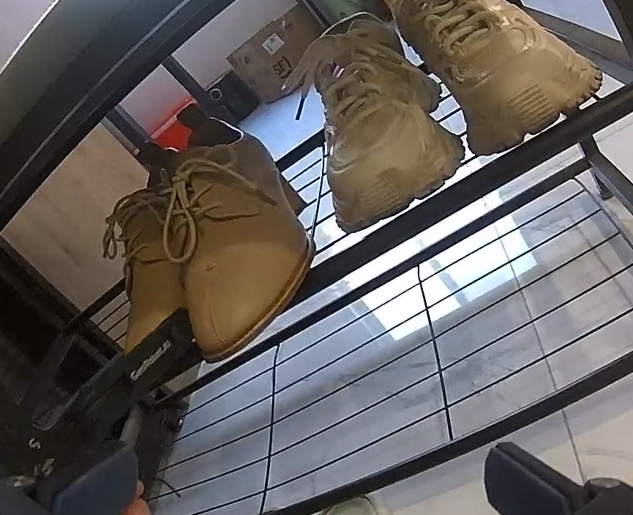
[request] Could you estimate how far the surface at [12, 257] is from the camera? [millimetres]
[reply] 747 millimetres
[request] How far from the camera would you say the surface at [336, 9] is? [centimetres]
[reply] 277.7 centimetres
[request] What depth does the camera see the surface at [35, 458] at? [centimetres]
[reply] 23.6 centimetres
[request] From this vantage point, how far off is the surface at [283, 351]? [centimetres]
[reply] 81.9 centimetres
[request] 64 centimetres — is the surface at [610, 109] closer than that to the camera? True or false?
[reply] true
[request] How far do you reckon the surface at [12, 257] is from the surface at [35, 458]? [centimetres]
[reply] 61.4 centimetres
